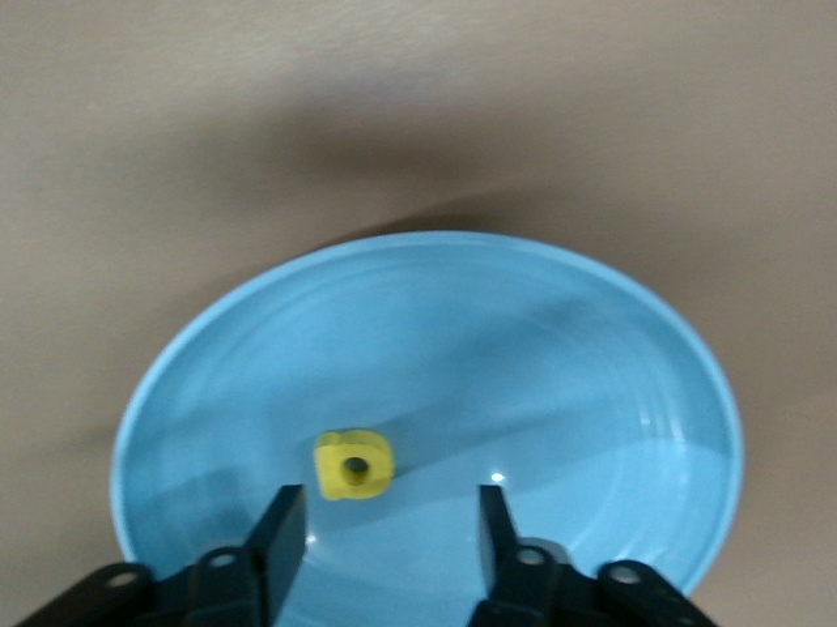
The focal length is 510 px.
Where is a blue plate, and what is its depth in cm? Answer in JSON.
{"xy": [589, 378], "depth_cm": 16.5}
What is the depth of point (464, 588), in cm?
20.0
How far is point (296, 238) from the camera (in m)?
0.148
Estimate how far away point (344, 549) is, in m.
0.189
